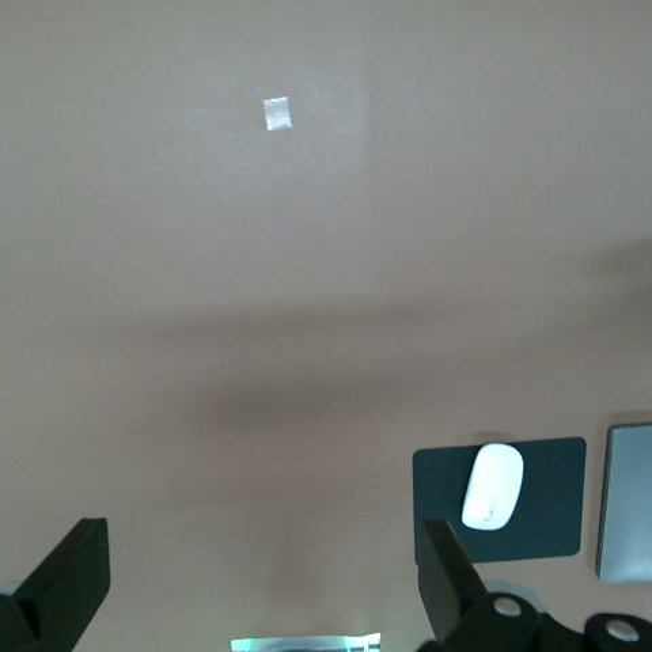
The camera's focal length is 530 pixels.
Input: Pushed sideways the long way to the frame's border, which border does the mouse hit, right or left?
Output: Left
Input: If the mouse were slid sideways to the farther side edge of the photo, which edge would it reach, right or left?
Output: Left
